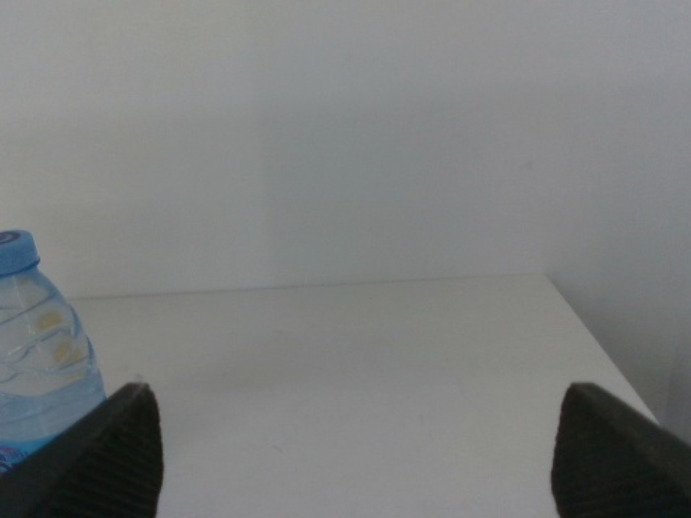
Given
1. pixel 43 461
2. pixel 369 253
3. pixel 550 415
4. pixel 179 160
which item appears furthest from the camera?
pixel 369 253

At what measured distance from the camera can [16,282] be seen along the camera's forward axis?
0.325 meters

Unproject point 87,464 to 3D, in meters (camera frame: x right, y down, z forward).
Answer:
(-0.035, 0.027, 0.086)

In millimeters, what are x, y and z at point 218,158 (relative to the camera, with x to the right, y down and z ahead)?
(-119, -93, 602)

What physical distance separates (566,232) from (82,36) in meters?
0.481

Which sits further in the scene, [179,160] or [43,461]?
[179,160]

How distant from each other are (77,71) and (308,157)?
218mm

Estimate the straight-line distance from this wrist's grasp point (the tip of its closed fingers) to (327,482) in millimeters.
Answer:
284

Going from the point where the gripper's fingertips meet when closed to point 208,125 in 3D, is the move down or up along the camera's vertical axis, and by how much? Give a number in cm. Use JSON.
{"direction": "up", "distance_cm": 15.4}

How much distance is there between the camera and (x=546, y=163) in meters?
0.620

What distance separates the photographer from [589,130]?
61.0cm

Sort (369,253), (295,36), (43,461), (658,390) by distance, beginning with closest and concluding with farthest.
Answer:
(43,461), (295,36), (369,253), (658,390)

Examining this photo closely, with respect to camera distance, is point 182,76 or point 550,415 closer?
point 550,415

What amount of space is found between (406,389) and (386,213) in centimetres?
20.8

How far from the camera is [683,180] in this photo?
633 mm

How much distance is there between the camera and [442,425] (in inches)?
17.08

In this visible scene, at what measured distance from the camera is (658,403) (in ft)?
2.388

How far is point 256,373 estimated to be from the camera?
1.653 ft

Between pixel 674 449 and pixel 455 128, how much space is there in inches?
21.01

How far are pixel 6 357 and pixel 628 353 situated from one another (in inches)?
23.79

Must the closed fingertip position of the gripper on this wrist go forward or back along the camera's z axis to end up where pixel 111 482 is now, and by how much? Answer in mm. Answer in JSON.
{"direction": "back", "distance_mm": 25}

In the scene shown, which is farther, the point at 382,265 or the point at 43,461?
the point at 382,265

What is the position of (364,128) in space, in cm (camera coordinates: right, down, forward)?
(1.8, -12.0, 59.9)

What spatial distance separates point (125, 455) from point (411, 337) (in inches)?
18.20

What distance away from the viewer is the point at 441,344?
53.5 centimetres

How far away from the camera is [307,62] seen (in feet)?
1.881

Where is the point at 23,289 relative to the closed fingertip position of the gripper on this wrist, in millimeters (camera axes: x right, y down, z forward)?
(-166, -17, 208)
